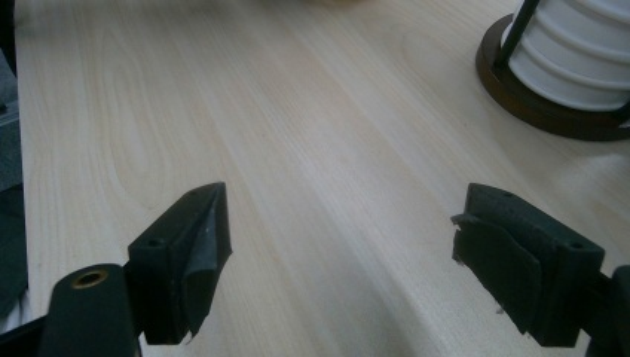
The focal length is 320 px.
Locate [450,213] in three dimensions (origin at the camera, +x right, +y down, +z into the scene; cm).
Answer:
(6.7, 1.7, 15.8)

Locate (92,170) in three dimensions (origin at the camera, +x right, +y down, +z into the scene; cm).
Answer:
(-12.5, -0.4, 18.1)

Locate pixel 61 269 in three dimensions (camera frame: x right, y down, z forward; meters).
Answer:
(-0.119, 0.043, 0.151)

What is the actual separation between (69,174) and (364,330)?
6.99 inches

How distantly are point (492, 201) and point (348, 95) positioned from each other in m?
0.13

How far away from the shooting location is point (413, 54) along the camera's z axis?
22.0cm

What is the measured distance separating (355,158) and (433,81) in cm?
7.9

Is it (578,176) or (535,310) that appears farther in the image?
(578,176)

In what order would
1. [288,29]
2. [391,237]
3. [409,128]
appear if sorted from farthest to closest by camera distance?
[288,29]
[409,128]
[391,237]

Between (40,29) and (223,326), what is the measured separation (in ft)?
0.91

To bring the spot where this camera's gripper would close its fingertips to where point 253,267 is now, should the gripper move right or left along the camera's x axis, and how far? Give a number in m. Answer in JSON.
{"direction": "left", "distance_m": 0.037}

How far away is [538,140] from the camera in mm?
178

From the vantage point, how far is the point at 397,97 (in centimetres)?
20.0

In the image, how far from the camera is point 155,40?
0.789 feet

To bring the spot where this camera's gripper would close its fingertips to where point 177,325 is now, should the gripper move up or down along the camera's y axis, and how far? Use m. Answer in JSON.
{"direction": "down", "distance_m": 0.024}

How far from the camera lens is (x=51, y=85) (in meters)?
0.22

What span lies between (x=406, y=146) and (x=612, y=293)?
0.13m

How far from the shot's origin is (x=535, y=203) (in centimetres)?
15.8

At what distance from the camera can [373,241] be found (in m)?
0.15

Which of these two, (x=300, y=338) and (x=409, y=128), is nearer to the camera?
(x=300, y=338)

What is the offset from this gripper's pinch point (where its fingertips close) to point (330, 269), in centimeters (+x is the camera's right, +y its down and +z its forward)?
(-0.1, 3.5, 3.4)

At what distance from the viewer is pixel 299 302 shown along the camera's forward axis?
0.14 m

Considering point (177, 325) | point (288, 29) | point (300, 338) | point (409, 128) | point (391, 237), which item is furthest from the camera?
point (288, 29)

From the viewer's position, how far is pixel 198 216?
0.252ft

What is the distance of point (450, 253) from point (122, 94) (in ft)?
0.72

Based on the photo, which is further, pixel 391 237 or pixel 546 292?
pixel 391 237

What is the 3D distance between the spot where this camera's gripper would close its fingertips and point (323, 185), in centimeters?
5.7
